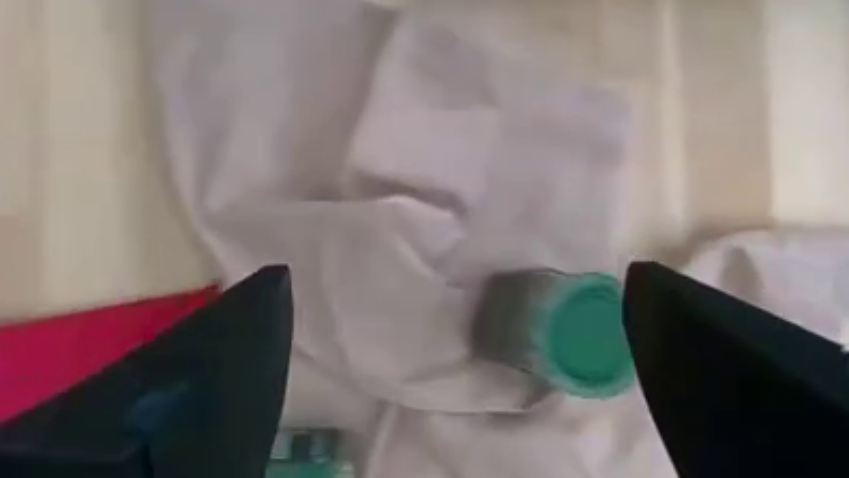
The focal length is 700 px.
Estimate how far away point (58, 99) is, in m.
0.355
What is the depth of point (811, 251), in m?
0.352
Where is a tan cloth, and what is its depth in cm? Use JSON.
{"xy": [438, 157], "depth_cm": 34.5}
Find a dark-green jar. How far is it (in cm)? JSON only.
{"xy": [556, 331], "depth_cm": 25.3}
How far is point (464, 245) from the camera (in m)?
0.358
